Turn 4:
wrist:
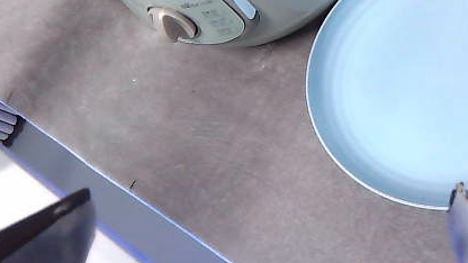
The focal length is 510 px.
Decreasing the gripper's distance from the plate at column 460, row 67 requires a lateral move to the right.
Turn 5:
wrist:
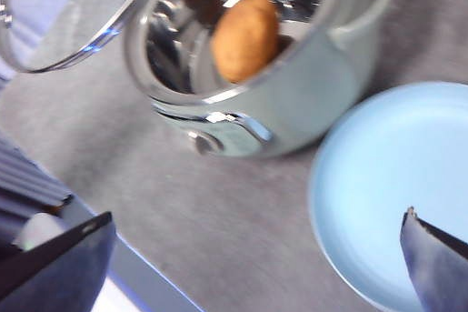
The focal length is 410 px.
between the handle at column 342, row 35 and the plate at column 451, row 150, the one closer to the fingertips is the handle.
